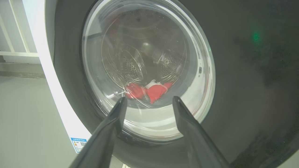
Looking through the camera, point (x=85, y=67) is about 349 mm away.
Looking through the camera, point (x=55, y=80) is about 348 mm away.
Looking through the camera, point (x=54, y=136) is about 634 mm away.
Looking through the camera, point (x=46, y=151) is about 556 mm away.
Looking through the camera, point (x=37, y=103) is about 837 mm away.
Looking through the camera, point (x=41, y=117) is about 734 mm away.
